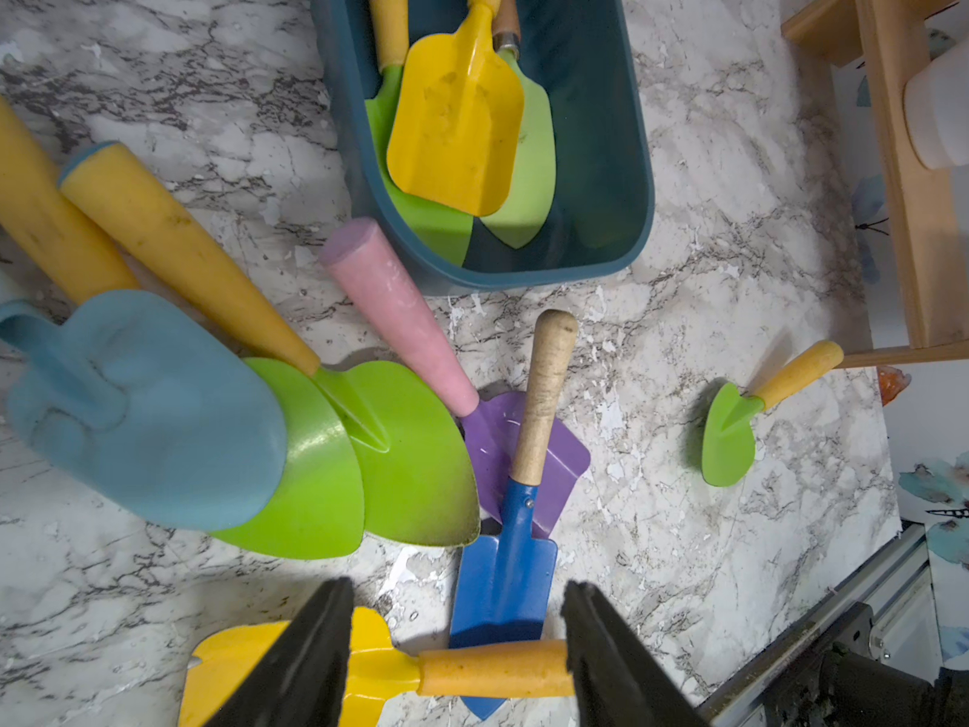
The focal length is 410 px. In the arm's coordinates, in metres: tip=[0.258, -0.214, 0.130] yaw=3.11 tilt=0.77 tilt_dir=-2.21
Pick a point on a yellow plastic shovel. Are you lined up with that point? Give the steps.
Yellow plastic shovel: pixel (461, 97)
Where the gripper would land if lowered vertically: (342, 518)
Error right in the image ≈ 0.048 m
Error up in the image ≈ 0.201 m
Image right, in the arm's axes = (cos(yaw), sin(yaw)) = (cos(3.11), sin(3.11)) = (-1.000, 0.032)
Image up, in the arm's axes = (-sin(yaw), cos(yaw)) = (-0.032, -1.000)
Move = error right · image right + error up · image up = 0.048 · (-1.000, 0.032) + 0.201 · (-0.032, -1.000) = (-0.054, -0.199) m
Target = tip + move = (0.258, -0.214) + (-0.054, -0.199) = (0.204, -0.413) m
Distance to move = √((-0.054)² + (-0.199)²) = 0.206 m
Lined up (within 0.02 m)? 0.206 ≥ 0.02, so no
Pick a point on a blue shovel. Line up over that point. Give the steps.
Blue shovel: pixel (138, 404)
Where the gripper would land if lowered vertically: (342, 518)
Error right in the image ≈ -0.076 m
Error up in the image ≈ 0.046 m
Image right, in the arm's axes = (cos(yaw), sin(yaw)) = (cos(3.11), sin(3.11)) = (-1.000, 0.032)
Image up, in the arm's axes = (-sin(yaw), cos(yaw)) = (-0.032, -1.000)
Move = error right · image right + error up · image up = -0.076 · (-1.000, 0.032) + 0.046 · (-0.032, -1.000) = (0.075, -0.048) m
Target = tip + move = (0.258, -0.214) + (0.075, -0.048) = (0.333, -0.262) m
Distance to move = √(0.075² + (-0.048)²) = 0.089 m
Already lined up (within 0.02 m)? 0.089 ≥ 0.02, so no
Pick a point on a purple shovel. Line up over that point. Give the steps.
Purple shovel: pixel (360, 258)
Where the gripper would land if lowered vertically: (342, 518)
Error right in the image ≈ -0.011 m (measured parallel to the ground, though from here the point appears right of the landing spot)
Error up in the image ≈ 0.095 m
Image right, in the arm's axes = (cos(yaw), sin(yaw)) = (cos(3.11), sin(3.11)) = (-1.000, 0.032)
Image up, in the arm's axes = (-sin(yaw), cos(yaw)) = (-0.032, -1.000)
Move = error right · image right + error up · image up = -0.011 · (-1.000, 0.032) + 0.095 · (-0.032, -1.000) = (0.008, -0.095) m
Target = tip + move = (0.258, -0.214) + (0.008, -0.095) = (0.266, -0.309) m
Distance to move = √(0.008² + (-0.095)²) = 0.095 m
Already lined up (within 0.02 m)? 0.095 ≥ 0.02, so no
